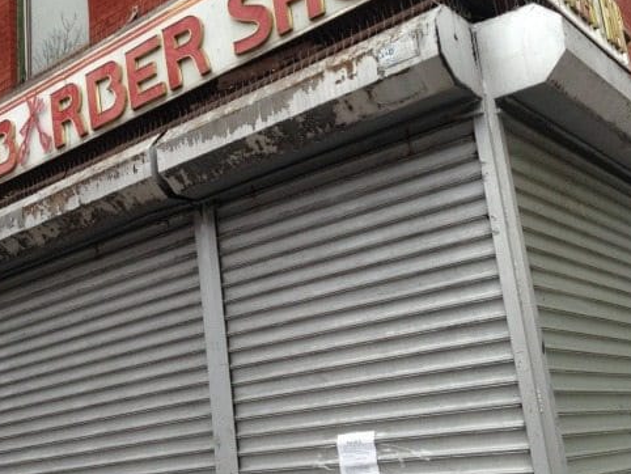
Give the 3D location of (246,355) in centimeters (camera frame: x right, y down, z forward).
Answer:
(-38, 66, 466)

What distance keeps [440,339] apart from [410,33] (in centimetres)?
144

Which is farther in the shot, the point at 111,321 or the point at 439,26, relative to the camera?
the point at 111,321

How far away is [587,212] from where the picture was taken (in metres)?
4.93

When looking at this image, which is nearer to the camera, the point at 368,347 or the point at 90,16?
the point at 368,347

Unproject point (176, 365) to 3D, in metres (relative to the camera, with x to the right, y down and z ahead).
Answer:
(-0.84, 0.78, 5.04)

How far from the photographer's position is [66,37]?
678cm

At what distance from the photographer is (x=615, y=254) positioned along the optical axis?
5176 millimetres

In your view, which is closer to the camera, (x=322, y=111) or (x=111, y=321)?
(x=322, y=111)

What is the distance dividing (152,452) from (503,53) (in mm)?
3054

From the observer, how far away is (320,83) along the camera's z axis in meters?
4.21

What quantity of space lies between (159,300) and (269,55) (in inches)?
65.3

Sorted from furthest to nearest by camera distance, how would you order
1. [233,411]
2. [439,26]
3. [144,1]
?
[144,1], [233,411], [439,26]

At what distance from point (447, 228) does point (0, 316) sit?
3767 mm

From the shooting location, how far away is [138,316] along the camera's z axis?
17.4 feet

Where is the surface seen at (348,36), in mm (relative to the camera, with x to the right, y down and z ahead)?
(179, -1085, 4528)

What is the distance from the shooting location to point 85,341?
5595 mm

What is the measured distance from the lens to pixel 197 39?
16.7 feet

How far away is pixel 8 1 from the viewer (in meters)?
7.13

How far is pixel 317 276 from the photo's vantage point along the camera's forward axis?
4.46m

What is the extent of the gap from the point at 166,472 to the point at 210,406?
1.72ft

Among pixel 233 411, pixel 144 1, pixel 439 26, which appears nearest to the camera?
pixel 439 26

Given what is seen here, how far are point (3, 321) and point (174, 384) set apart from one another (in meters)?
1.95
